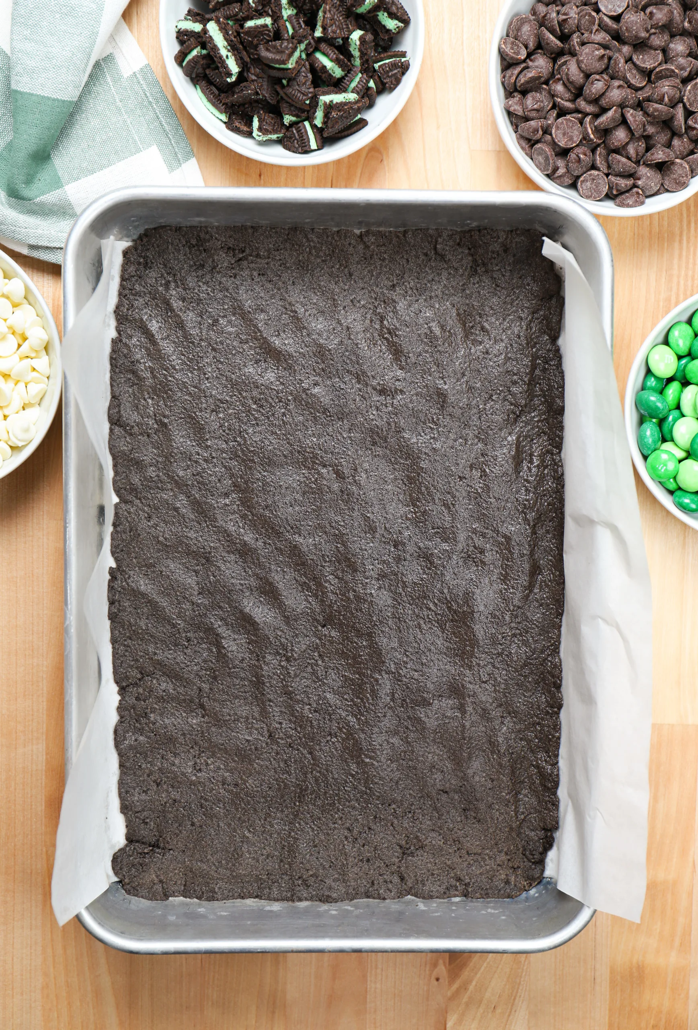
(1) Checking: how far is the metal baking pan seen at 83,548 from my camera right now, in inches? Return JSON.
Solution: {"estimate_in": 17.9}
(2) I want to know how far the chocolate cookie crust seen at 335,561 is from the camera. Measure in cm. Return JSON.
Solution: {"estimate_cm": 47.0}
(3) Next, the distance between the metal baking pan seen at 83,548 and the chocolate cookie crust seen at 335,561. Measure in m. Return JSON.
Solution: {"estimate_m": 0.118}
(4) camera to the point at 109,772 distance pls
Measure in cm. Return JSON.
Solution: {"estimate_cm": 46.6}
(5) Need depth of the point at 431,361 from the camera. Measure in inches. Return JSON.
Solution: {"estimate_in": 18.5}
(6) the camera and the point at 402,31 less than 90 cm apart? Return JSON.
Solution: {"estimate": true}
